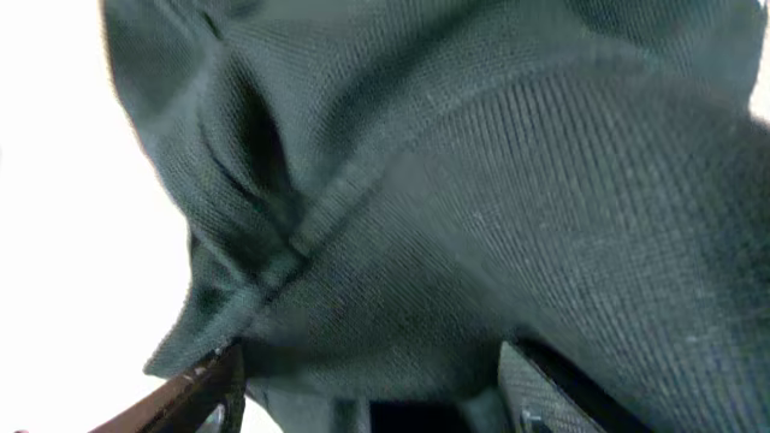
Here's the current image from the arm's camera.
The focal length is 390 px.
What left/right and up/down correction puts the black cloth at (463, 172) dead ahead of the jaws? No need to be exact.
right 0.02 m; up 0.05 m
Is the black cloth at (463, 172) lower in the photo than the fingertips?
no
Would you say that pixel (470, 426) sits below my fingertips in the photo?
yes
